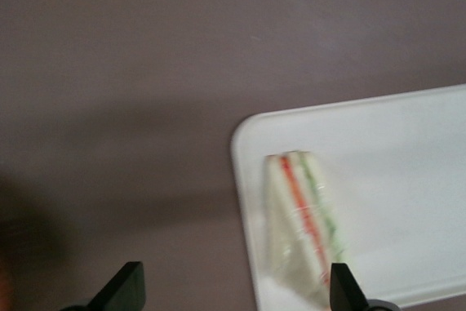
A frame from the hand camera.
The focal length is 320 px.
you need to point at the tray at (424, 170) - up or down in your camera picture? Tell me briefly.
=> Camera frame says up.
Distance from the jaw tips to the sandwich along the approach axis? (Unit: millimetres) Tell me briefly.
=> Estimated 135 mm.
What direction, left or right, puts the gripper in line with the tray? Tell me briefly.
=> I'd say right.
depth of the tray
(Unit: millimetres) Tell me briefly.
=> 357 mm or so.
what sideways move puts the gripper in line with the sandwich? (Unit: millimetres) Tell me briefly.
=> That's 45 mm to the right.
